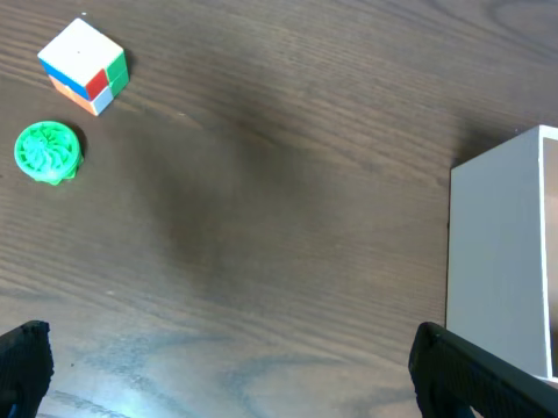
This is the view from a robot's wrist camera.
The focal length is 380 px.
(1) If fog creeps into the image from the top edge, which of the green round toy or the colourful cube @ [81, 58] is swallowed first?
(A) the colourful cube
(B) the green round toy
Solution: A
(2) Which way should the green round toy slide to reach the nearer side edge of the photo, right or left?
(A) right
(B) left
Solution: B
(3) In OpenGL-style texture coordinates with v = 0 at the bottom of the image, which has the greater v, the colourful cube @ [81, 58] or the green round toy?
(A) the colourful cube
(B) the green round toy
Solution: A
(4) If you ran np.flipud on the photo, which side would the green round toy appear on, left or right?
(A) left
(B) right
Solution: A
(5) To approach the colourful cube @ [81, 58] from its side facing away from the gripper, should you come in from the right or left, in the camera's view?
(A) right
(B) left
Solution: B
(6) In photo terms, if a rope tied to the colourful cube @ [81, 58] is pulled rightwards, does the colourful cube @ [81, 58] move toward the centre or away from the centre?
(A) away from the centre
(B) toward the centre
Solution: B
